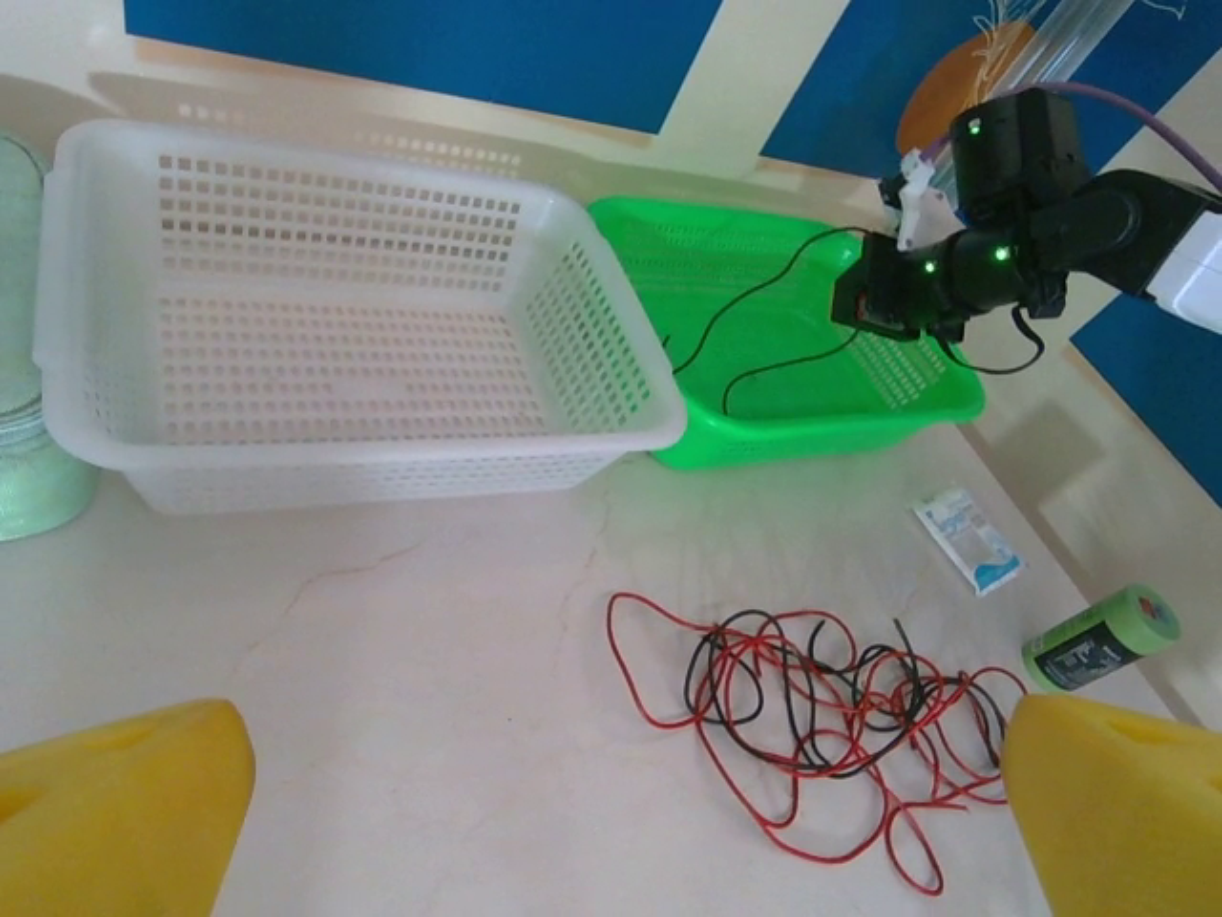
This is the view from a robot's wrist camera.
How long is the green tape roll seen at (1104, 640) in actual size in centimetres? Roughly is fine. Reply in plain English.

12 centimeters, roughly.

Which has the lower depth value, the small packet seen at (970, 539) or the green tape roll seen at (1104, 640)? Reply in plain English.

The green tape roll sits closer.

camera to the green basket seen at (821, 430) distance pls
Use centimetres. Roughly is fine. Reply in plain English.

Depth: 57 centimeters.

